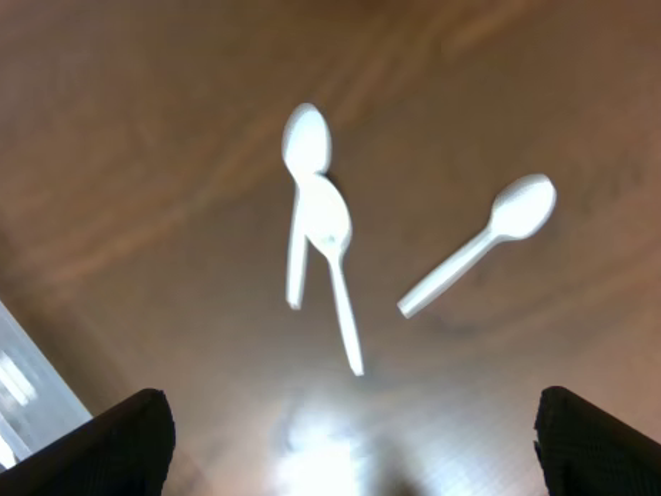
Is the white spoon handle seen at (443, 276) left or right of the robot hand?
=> right
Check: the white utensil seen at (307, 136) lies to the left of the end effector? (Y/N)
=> Y
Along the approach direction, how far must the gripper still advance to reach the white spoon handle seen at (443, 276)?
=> roughly 11.2 inches
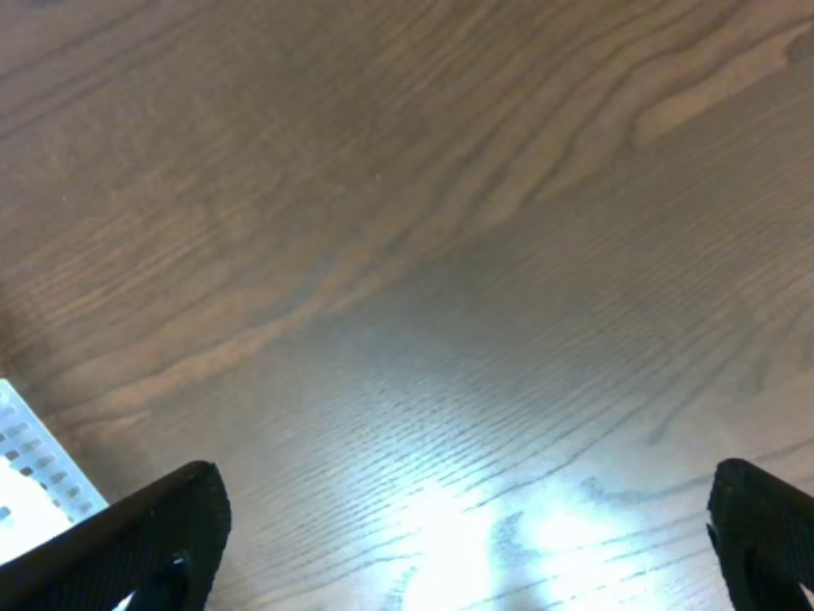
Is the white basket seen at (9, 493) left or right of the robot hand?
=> left
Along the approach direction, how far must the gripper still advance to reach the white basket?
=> roughly 6.9 inches
